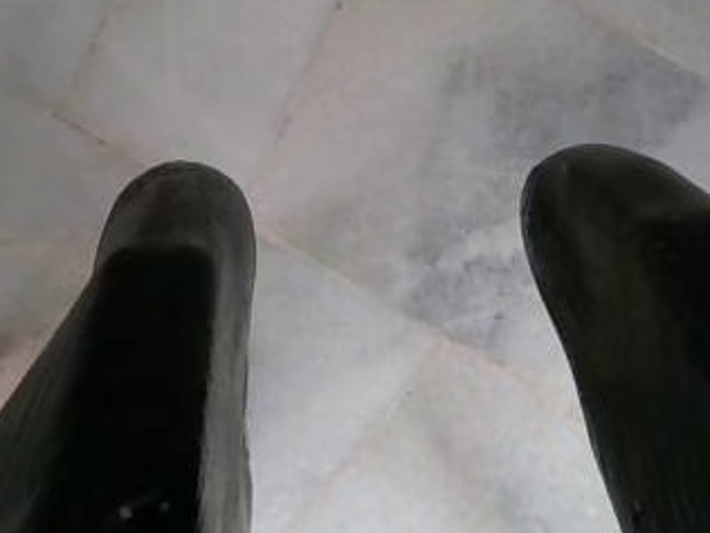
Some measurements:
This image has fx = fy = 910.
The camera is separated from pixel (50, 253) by 63.4 centimetres.
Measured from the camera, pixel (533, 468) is 66.8 centimetres away.
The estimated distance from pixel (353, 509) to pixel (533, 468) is 12.9 centimetres.
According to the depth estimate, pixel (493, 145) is 65.5 centimetres from the camera.
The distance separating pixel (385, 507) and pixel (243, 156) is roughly 26.6 centimetres.
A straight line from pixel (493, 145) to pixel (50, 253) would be 32.6 centimetres long.
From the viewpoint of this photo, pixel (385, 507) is 66.2 centimetres away.
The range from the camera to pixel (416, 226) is 65.4 centimetres.
